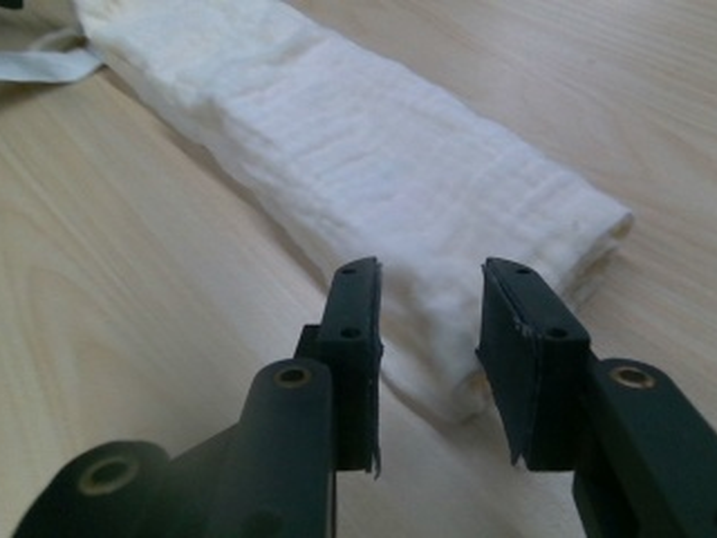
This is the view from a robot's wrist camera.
Which one is deeper in the image, pixel (x=453, y=462) or pixel (x=668, y=84)? Answer: pixel (x=668, y=84)
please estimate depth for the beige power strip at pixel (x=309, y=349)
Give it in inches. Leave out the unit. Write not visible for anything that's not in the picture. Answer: not visible
How far off is the strip at pixel (x=5, y=66) from whoever took this picture, in inches? Leave out the unit. Write not visible for anything that's not in the picture. Answer: 9.4
